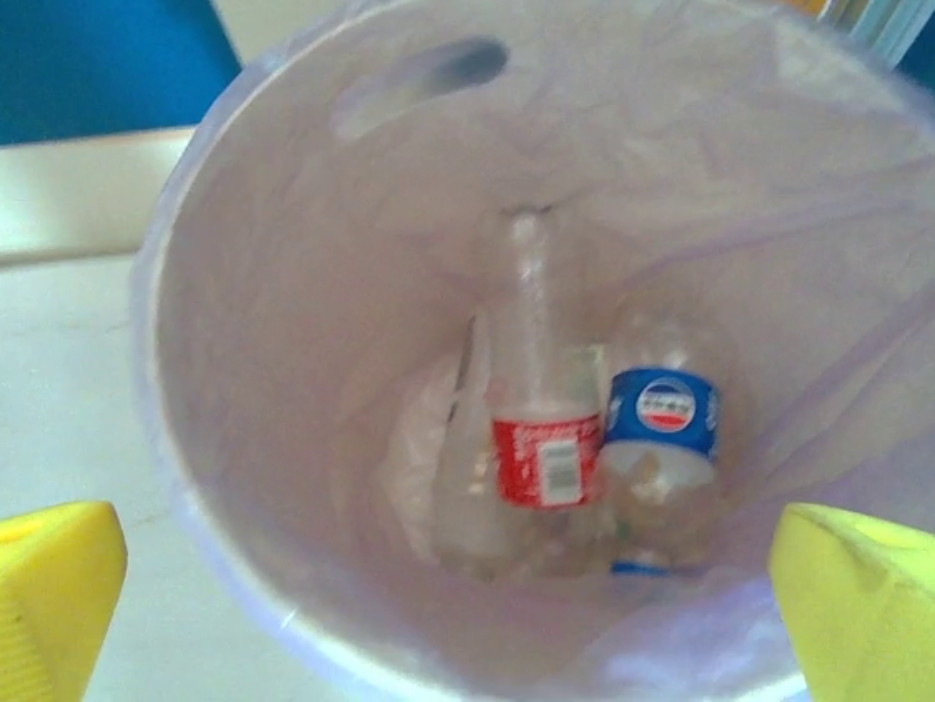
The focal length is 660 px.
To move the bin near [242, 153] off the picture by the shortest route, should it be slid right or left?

left

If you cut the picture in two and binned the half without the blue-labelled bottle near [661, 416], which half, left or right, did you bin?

left

